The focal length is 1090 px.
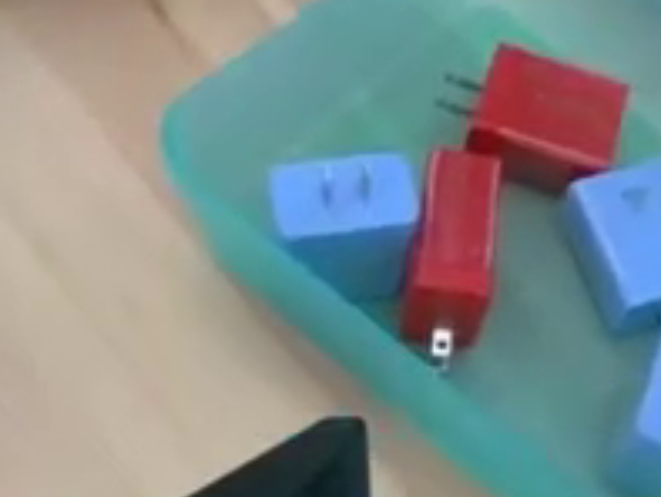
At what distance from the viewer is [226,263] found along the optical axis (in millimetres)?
404

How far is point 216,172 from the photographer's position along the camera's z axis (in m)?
0.399

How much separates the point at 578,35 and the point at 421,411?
0.185 metres

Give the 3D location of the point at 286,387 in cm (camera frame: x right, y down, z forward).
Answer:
(-1.3, 4.9, 39.0)

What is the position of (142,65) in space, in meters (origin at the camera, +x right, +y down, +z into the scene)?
(-0.070, -0.071, 0.452)

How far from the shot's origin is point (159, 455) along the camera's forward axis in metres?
0.378

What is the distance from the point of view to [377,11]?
0.418 m

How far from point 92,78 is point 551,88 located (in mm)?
177

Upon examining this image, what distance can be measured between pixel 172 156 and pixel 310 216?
46 millimetres

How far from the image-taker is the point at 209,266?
0.412 meters

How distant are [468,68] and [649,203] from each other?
102mm

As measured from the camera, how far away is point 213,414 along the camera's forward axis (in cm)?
38.5

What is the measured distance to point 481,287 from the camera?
35.6 cm

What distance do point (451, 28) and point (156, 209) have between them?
0.469ft

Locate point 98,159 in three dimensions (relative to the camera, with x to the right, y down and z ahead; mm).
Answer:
(-82, -33, 431)

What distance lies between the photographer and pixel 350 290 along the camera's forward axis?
1.273 feet

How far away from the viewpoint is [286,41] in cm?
38.5
